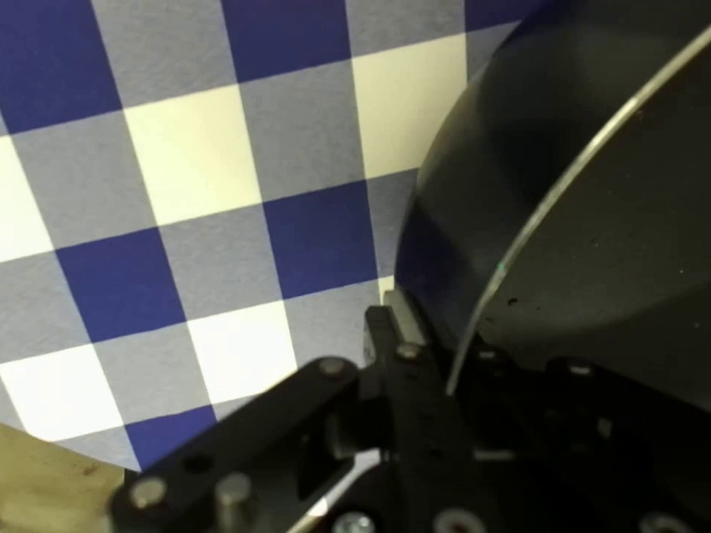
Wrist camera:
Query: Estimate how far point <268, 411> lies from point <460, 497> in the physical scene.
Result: 4.1 centimetres
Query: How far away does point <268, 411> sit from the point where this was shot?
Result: 10.4 centimetres
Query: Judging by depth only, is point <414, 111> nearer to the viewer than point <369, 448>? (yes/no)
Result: no
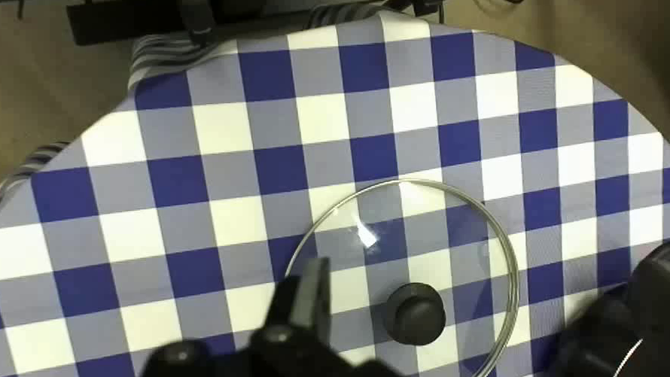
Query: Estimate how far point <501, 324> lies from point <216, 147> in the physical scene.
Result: 34.7 centimetres
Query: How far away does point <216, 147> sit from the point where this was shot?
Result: 49.9 centimetres
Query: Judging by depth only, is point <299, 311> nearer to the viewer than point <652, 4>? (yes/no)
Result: yes
